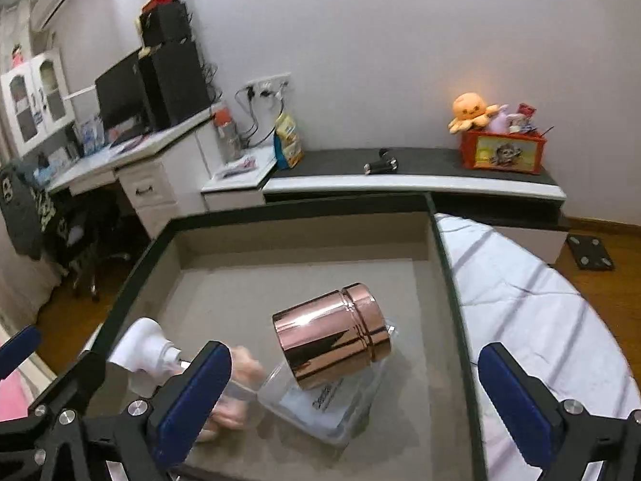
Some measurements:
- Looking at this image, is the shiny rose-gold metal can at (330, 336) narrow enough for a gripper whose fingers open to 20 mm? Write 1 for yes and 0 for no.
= 0
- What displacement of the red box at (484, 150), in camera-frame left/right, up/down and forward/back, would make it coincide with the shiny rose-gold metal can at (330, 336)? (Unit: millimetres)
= left by 513, down by 461, back by 849
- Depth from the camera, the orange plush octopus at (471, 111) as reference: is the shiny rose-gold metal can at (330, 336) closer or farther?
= closer
